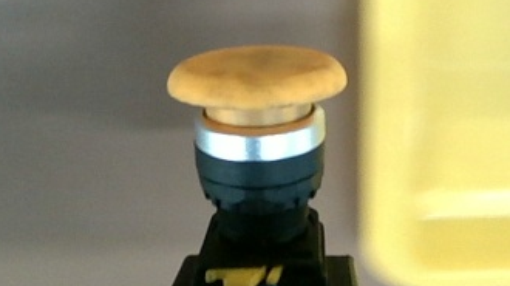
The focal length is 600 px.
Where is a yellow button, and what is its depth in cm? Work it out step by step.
Location: (258, 102)
Opposite edges: (169, 76), (346, 83)
Size in pixels = sqrt((346 - 169)**2 + (83 - 76)**2) = 177 px
Real size ~ 3.7 cm
Depth = focal length * real size / size in pixels = 600 * 3.7 / 177 = 12.5 cm
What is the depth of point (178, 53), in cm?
25.5
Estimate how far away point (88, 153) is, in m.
0.282
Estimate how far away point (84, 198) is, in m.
0.296
